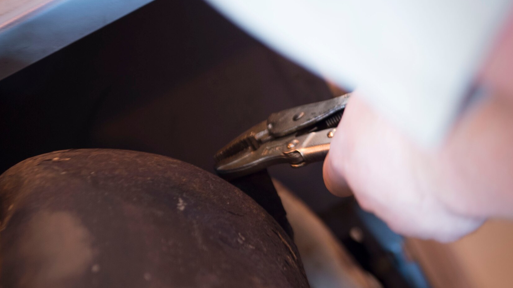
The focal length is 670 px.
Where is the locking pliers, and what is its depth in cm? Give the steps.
Location: (284, 138)
Edges: (216, 168), (349, 95)
Size in the image = √((349 − 216)² + (168 − 95)²) = 152 px
Physical size ≈ 10.5 cm
Distance from the camera = focal length × physical size / size in the image = 670 × 10.5 / 152 = 46.3 cm
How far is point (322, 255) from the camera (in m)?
0.579
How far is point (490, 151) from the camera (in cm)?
30.2
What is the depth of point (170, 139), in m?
0.521
